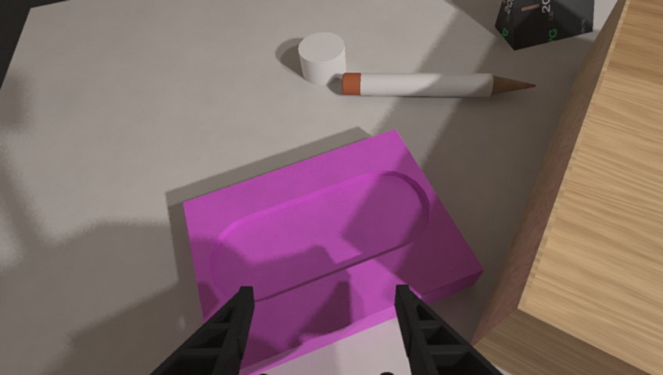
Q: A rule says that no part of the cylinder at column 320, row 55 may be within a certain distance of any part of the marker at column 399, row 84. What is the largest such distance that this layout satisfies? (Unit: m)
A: around 0.008 metres
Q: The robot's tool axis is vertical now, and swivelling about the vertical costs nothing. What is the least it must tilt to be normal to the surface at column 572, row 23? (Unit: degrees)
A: around 56°
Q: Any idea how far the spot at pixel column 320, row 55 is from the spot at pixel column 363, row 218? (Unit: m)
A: around 0.148 metres
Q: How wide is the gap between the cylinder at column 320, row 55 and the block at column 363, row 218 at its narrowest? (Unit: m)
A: around 0.085 metres
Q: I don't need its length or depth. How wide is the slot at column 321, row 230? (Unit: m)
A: around 0.054 metres
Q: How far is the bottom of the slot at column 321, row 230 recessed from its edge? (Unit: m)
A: around 0.006 metres
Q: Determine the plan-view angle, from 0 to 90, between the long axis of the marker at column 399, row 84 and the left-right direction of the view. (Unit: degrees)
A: around 6°
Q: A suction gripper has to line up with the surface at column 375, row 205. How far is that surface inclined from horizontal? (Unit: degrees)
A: around 0°
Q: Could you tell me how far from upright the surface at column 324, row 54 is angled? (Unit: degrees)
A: around 90°
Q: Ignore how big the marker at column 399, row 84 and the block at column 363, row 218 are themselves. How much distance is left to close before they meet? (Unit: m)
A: around 0.051 metres
